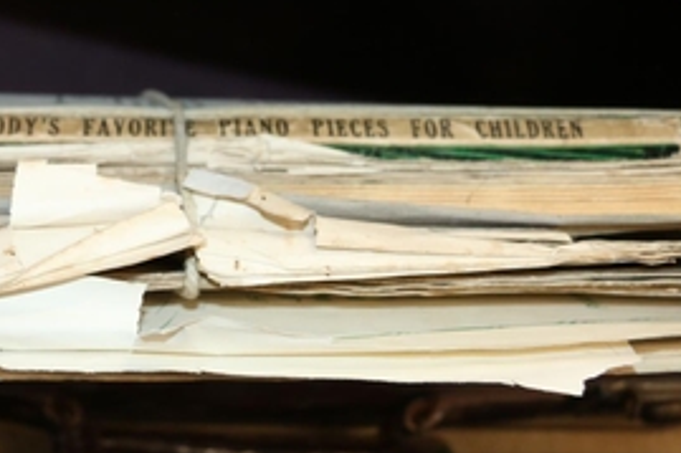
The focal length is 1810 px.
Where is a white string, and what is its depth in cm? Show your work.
Pixel: (181, 186)
Edges: (168, 94), (193, 299)
Apparent size = √((193 − 168)² + (299 − 94)²) = 207 px
Actual size ≈ 5.9 cm
Distance = focal length × actual size / apparent size = 1810 × 5.9 / 207 = 51.6 cm
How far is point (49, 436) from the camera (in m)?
0.677
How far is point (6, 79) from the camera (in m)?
0.738
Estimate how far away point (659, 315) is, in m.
0.541
